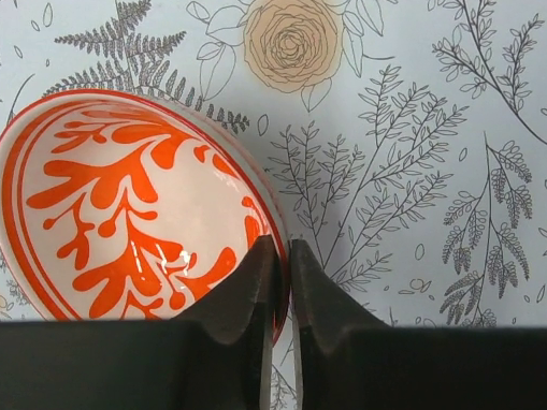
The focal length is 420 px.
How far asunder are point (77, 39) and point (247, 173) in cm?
11.4

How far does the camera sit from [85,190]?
16.8 cm

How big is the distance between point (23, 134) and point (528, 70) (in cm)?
18.3

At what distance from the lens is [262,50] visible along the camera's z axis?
0.171m

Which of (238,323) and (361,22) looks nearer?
(238,323)

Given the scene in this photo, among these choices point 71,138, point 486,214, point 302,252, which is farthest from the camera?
point 486,214

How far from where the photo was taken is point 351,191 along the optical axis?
184 mm

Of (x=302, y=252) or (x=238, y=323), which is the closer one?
(x=238, y=323)

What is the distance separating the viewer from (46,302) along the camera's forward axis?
0.164 meters

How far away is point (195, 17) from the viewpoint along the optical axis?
17.2 cm

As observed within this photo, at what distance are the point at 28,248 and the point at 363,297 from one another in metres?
0.144

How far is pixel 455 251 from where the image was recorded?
0.603 feet

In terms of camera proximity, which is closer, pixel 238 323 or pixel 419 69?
pixel 238 323

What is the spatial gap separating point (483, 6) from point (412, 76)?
0.112ft

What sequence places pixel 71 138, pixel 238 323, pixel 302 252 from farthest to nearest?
pixel 71 138
pixel 302 252
pixel 238 323

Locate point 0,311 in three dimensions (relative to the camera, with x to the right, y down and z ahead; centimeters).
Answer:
(-16.1, 6.3, 25.3)

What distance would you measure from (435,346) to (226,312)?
5.5 centimetres

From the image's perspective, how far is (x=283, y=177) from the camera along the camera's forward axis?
0.188 meters

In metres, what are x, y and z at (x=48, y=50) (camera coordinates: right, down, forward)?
(-0.101, -0.069, 0.189)

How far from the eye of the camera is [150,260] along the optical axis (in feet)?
0.579

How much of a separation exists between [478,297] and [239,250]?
0.111 metres

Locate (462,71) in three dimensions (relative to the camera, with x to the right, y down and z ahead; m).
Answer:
(0.073, -0.052, 0.158)

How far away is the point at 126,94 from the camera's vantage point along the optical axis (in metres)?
0.130
